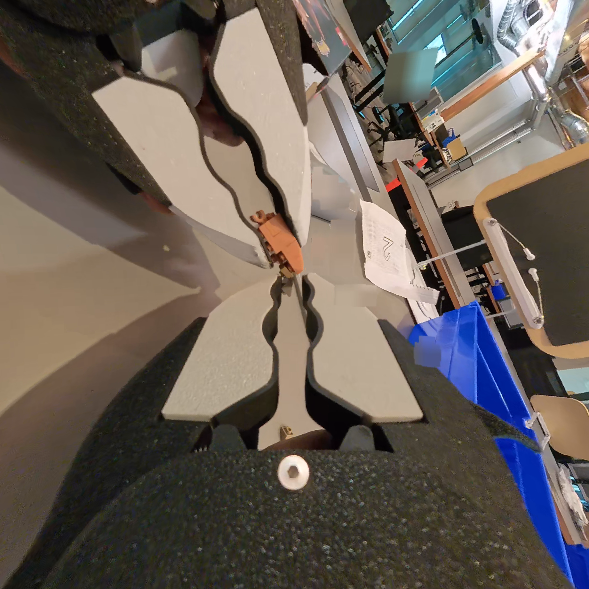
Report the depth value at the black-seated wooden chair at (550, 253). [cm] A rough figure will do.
46 cm

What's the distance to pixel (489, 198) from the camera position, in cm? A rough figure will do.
50 cm

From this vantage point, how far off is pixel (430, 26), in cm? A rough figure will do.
489 cm

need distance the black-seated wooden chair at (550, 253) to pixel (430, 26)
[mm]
6990 mm

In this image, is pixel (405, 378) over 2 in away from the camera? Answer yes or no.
yes

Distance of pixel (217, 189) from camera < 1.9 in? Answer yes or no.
no

